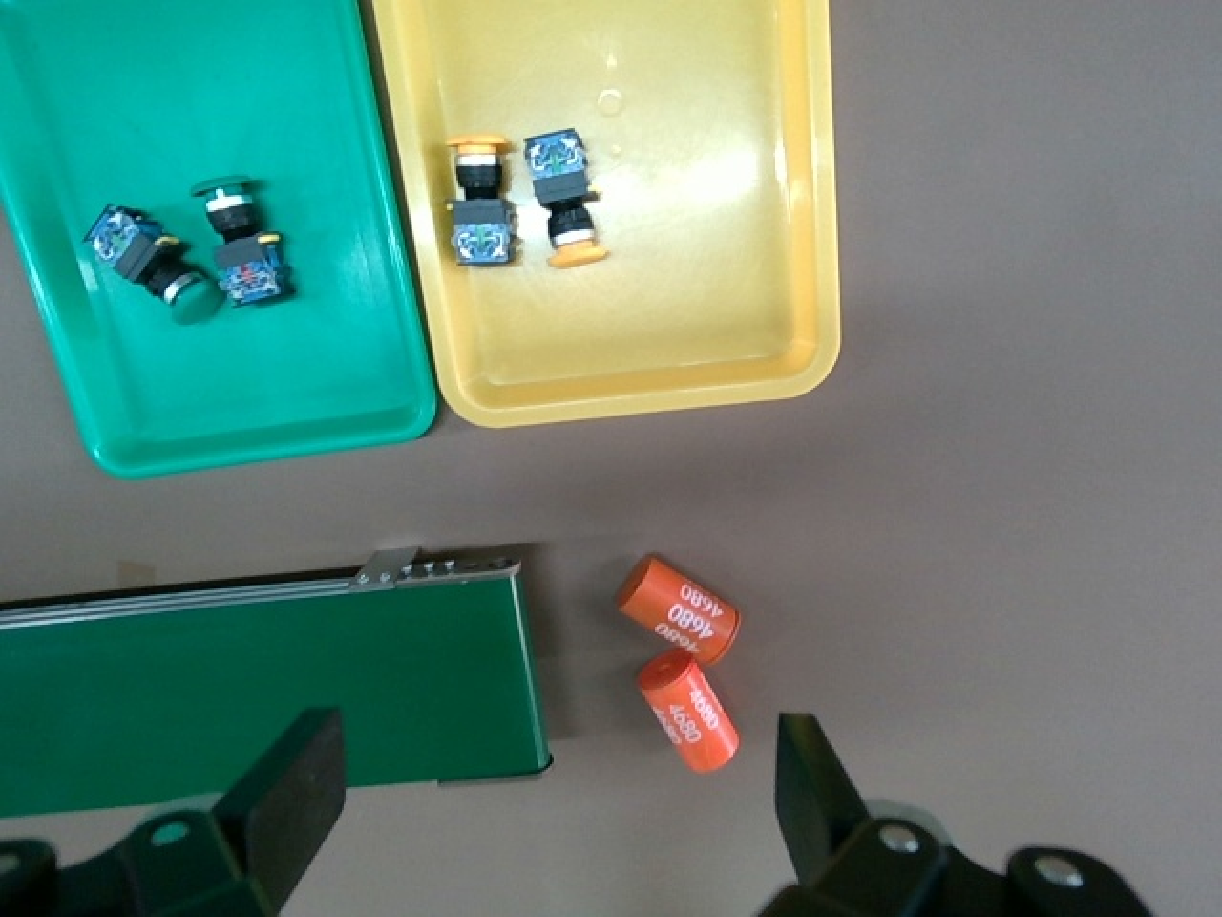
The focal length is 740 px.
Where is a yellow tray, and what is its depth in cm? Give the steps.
Location: (697, 100)
Edges: (409, 214), (832, 199)
Size in the image = √((832 − 409)² + (214 − 199)²) = 423 px
Actual size ≈ 26.4 cm
Depth = focal length × actual size ÷ size in the image = 740 × 26.4 ÷ 423 = 46.2 cm
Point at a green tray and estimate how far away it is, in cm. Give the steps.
Location: (134, 100)
Edges: (22, 256), (390, 183)
Size in the image = √((390 − 22)² + (256 − 183)²) = 375 px
Actual size ≈ 25.2 cm
Depth = focal length × actual size ÷ size in the image = 740 × 25.2 ÷ 375 = 49.7 cm
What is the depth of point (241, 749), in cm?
51.9
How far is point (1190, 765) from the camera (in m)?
0.583
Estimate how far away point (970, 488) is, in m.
0.528
